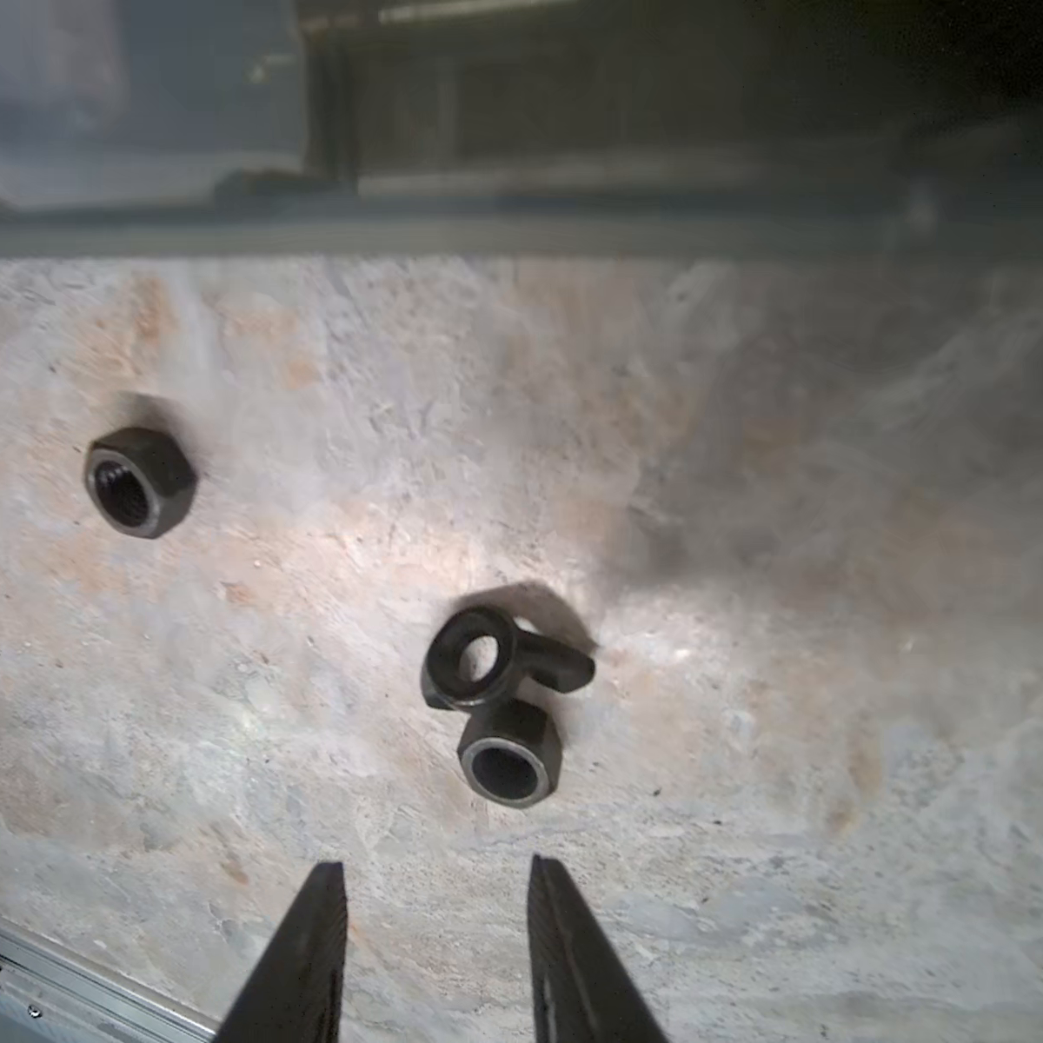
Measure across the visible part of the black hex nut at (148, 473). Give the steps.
Physical span ≈ 2.3 cm
Opposite edges: (97, 509), (182, 451)
Apparent span = √((182 − 97)² + (509 − 451)²) = 103 px
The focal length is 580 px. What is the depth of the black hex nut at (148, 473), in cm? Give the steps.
Distance from the camera = focal length × physical span / apparent span = 580 × 2.3 / 103 = 13.0 cm
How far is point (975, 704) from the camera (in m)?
0.100
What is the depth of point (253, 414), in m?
0.122
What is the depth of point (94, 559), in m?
0.161
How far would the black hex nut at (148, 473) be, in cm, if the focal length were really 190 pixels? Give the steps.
Distance from the camera = focal length × physical span / apparent span = 190 × 2.3 / 103 = 4.2 cm
